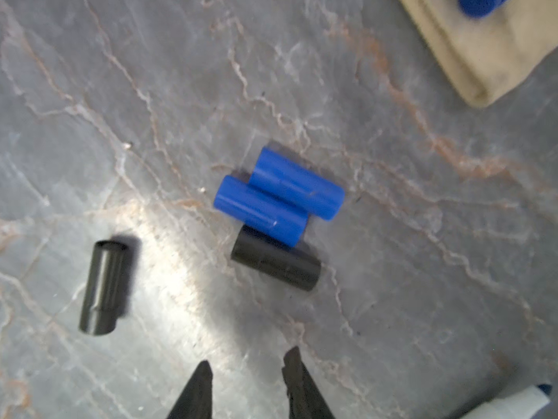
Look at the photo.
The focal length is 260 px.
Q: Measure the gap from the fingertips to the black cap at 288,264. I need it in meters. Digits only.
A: 0.041
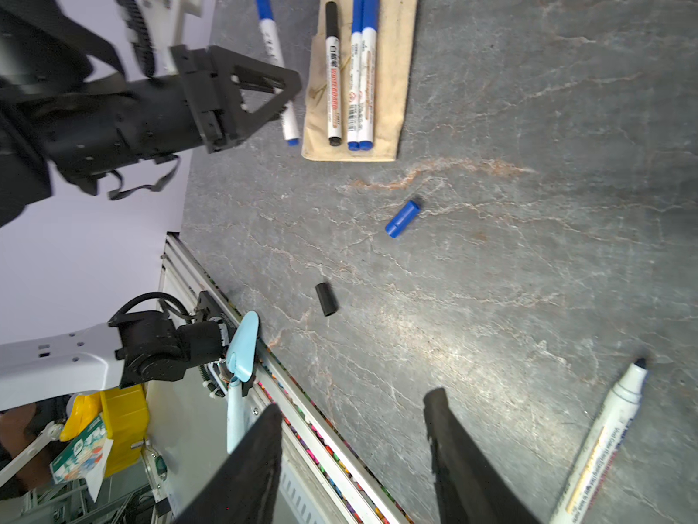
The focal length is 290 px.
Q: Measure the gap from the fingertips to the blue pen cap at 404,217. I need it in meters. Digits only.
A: 0.189
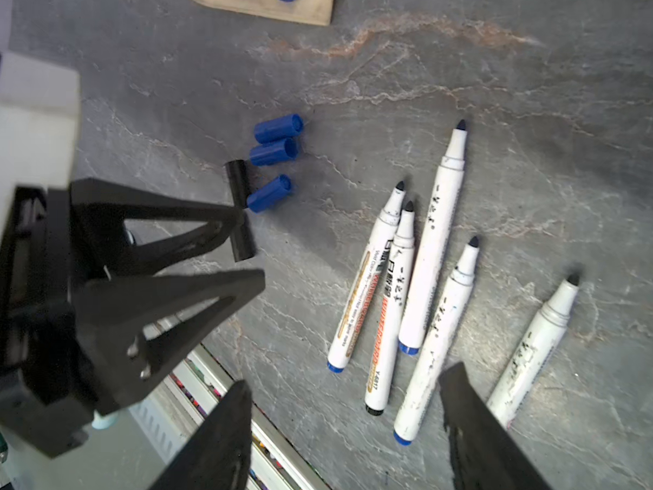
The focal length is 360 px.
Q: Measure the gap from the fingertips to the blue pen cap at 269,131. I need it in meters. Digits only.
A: 0.184
